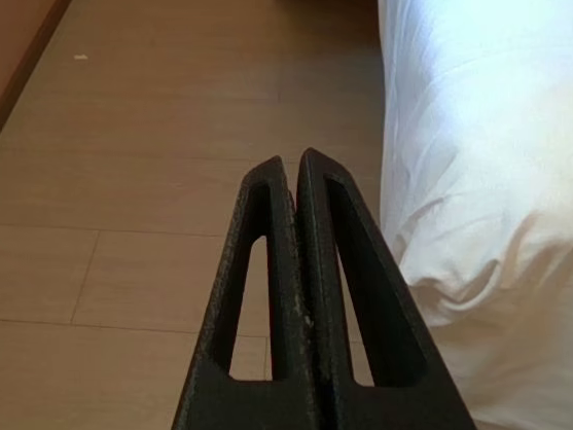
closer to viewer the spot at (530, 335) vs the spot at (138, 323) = The spot at (530, 335).
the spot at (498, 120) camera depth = 46.6 centimeters.
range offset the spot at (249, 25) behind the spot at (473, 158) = 118.7 centimeters.
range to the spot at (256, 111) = 140.1 centimeters.
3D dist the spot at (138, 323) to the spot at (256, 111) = 57.2 centimeters.
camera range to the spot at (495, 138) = 45.8 centimeters.
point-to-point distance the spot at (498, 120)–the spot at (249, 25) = 126.7 centimeters.
